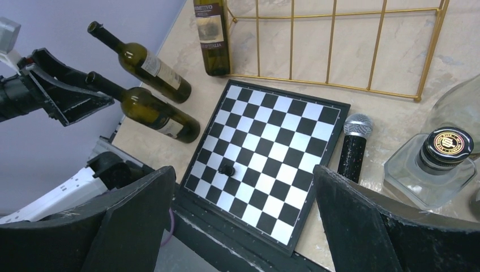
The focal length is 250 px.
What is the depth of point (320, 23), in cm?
60.6
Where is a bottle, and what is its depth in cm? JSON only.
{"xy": [140, 62], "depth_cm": 57.7}
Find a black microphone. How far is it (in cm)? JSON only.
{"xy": [359, 124], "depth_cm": 44.2}
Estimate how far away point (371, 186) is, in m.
0.443
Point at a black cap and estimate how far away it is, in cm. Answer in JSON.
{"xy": [447, 147], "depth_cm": 18.7}
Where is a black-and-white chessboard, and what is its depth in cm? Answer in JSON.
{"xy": [270, 136], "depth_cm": 54.5}
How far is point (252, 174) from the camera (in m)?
0.536
